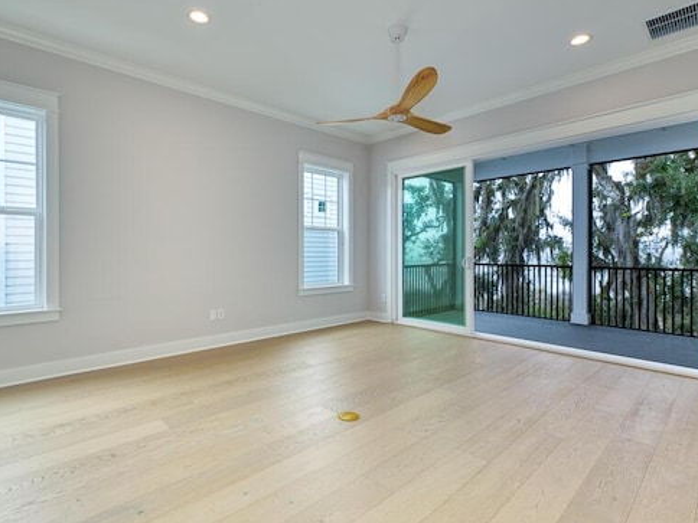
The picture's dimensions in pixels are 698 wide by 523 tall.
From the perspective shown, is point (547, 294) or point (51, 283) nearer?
point (51, 283)

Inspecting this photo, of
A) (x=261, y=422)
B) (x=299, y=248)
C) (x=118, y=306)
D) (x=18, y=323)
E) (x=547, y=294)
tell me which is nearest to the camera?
(x=261, y=422)

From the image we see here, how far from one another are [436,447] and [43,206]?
3519mm

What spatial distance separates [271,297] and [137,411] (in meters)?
2.30

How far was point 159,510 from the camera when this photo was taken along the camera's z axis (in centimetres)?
156

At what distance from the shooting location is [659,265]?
18.6 feet

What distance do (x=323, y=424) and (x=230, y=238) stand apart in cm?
261

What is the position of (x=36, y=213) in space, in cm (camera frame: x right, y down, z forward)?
(-261, -40, 311)

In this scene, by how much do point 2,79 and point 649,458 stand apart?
501 centimetres

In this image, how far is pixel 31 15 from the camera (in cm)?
275

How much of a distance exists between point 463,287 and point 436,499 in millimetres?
3504

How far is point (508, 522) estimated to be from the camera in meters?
1.53

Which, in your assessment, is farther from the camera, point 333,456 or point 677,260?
point 677,260

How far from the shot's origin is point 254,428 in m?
2.29

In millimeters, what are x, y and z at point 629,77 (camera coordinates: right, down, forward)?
(2572, -1699, 3511)

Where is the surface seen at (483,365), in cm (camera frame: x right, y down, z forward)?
(126, 97, 359)

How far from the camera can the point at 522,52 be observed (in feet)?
11.0

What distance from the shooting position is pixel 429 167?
5.14 m

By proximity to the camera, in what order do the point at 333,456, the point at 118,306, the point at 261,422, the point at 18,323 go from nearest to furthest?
the point at 333,456 → the point at 261,422 → the point at 18,323 → the point at 118,306

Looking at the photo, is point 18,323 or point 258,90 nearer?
point 18,323

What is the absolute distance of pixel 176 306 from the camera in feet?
12.8

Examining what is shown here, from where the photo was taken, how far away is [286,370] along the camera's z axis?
11.1ft

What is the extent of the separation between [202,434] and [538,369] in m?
2.86
